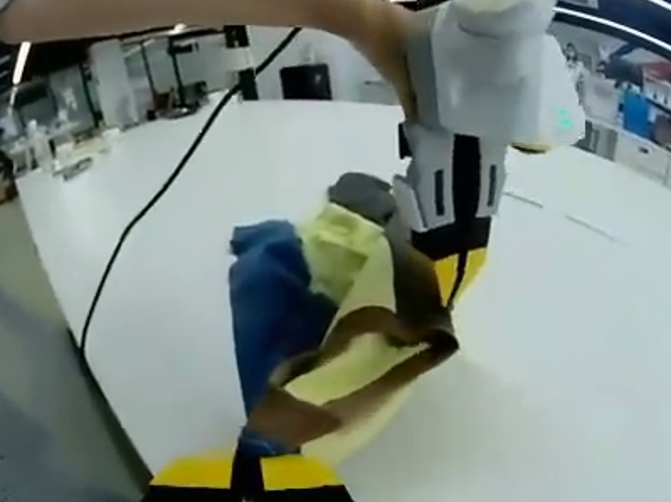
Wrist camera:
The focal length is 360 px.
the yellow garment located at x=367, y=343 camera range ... 19.5cm
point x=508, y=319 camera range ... 28.5cm
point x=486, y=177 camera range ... 20.8cm
